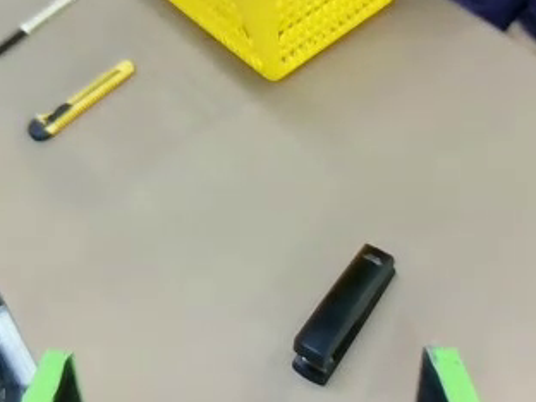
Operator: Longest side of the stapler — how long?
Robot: 12.0 cm
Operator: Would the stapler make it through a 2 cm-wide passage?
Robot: no
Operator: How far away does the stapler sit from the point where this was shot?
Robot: 47.1 cm
